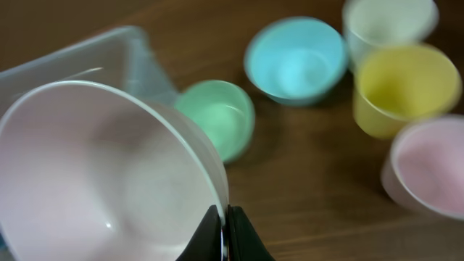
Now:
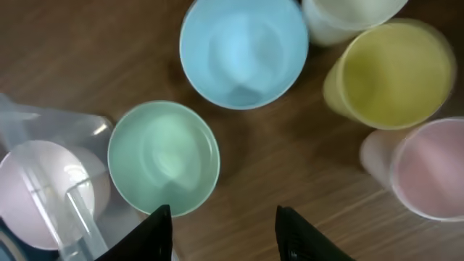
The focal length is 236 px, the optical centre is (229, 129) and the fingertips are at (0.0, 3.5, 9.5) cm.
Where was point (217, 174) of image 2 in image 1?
[241, 149]
